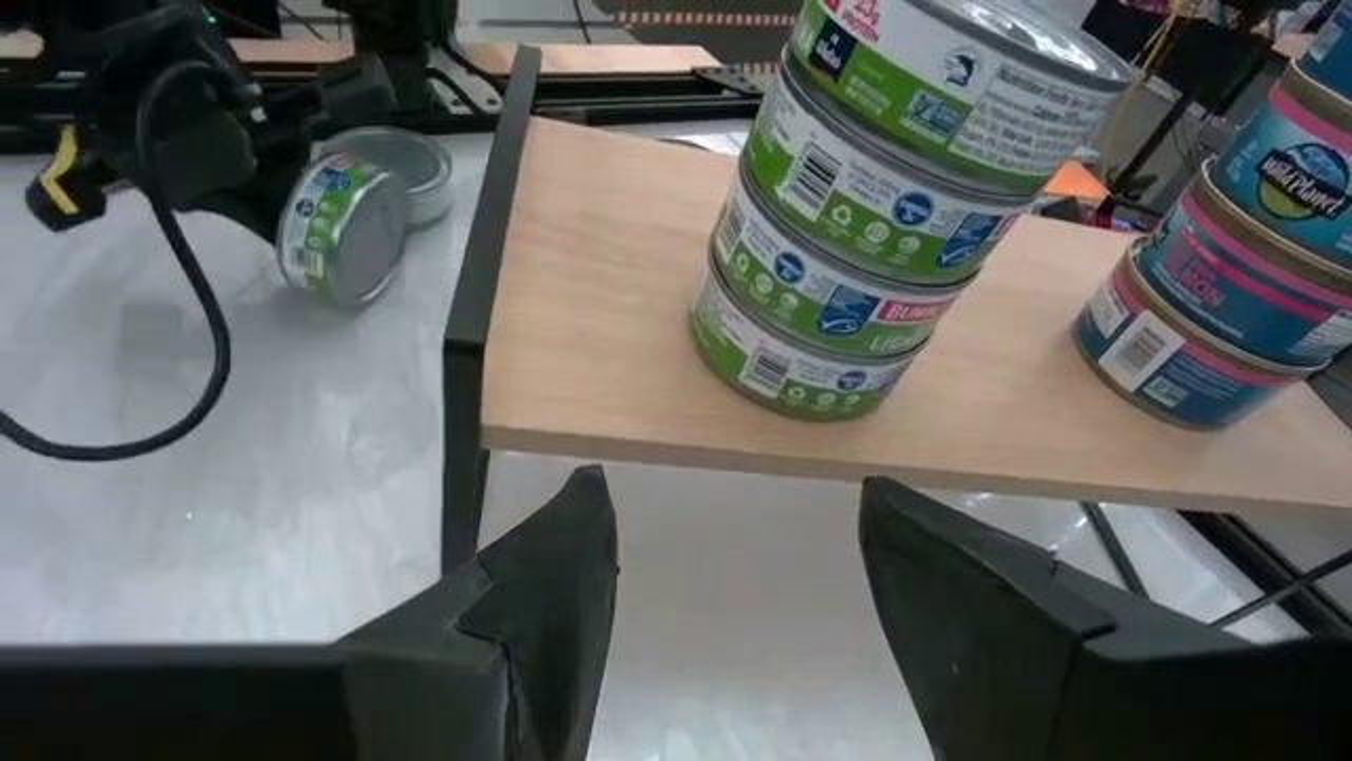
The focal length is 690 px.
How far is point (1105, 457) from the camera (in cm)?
26.7
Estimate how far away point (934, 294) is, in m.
0.20
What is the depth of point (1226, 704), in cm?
4.3
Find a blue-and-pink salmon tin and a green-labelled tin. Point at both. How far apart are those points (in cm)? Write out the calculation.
Blue-and-pink salmon tin: at (1247, 284), depth ≈ 24.7 cm
Green-labelled tin: at (890, 210), depth ≈ 17.9 cm
Offset in the image plane ≈ 15.2 cm
Depth offset = 24.7 − 17.9 = 6.8 cm
Straight-line distance = √(offset in the image plane² + depth offset²) = √(15.2² + 6.8²) = 16.7 cm
